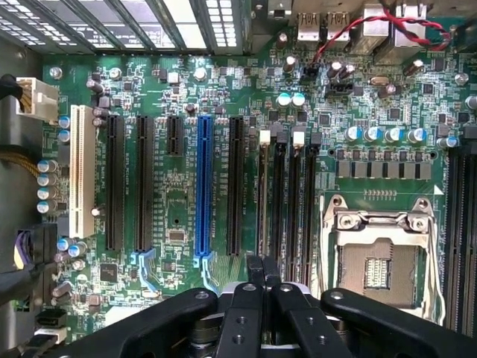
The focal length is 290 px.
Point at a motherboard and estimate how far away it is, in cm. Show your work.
Position in the image: (179, 215)
Edges: (40, 190), (449, 172)
Span in pixels = sqrt((449 - 40)^2 + (190 - 172)^2) = 409 px
True span: about 27.0 cm
Depth = focal length * true span / span in pixels = 290 * 27.0 / 409 = 19.1 cm
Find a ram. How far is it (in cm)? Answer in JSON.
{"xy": [262, 194], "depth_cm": 19.4}
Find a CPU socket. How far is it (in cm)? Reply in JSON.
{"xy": [380, 261], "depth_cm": 19.1}
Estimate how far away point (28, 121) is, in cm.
19.4
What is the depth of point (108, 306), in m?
0.203
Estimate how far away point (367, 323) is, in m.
0.092
